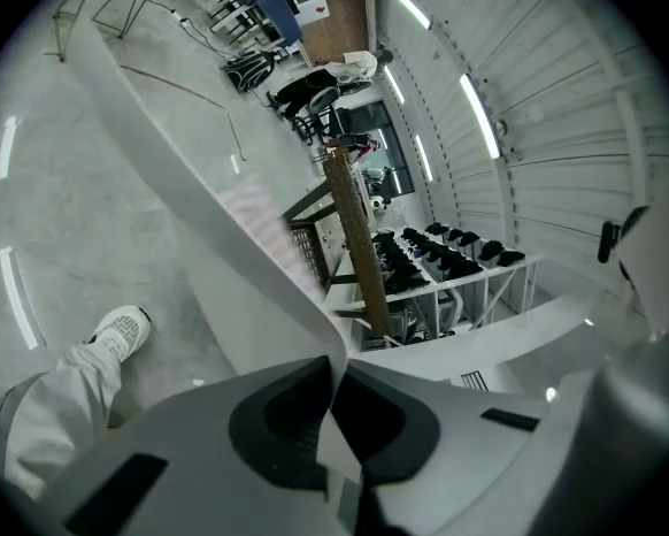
Determine whether pixel (347, 219) is located at a distance greater than 900 millimeters from the camera. nope
Determine whether pixel (443, 312) is located at a distance greater than 500 millimeters from the camera. yep
Determine whether pixel (350, 223) is located at a distance greater than 240 millimeters from the camera. yep
Determine whether pixel (440, 367) is located at a distance greater than 700 millimeters from the camera. yep
Determine whether pixel (467, 278) is located at a distance greater than 400 millimeters from the camera. yep
